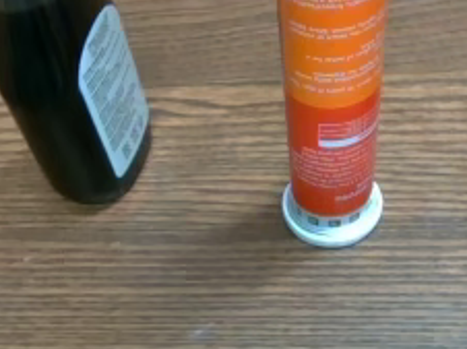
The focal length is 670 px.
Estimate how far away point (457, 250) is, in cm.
22.4
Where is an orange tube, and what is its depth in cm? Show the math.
Location: (329, 46)
Endpoints: (284, 73), (383, 73)
Size in the image = 383 - 284 = 99 px
Real size ≈ 2.6 cm
Depth = focal length · real size / size in the image = 670 · 2.6 / 99 = 17.6 cm
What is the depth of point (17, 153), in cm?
26.8
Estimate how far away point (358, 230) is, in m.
0.23
